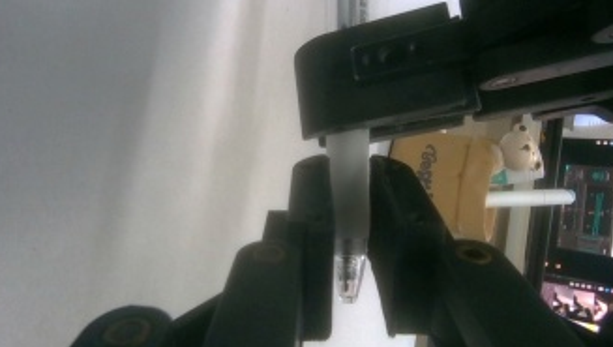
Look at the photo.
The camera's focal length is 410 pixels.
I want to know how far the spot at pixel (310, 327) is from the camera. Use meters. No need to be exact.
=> 0.08 meters
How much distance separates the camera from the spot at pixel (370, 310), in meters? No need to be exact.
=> 0.33 meters
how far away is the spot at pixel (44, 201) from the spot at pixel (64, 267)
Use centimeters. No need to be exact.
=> 2 centimeters
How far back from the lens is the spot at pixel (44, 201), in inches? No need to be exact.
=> 4 inches
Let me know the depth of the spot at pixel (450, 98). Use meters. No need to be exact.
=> 0.07 meters
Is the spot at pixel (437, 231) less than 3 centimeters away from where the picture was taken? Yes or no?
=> no
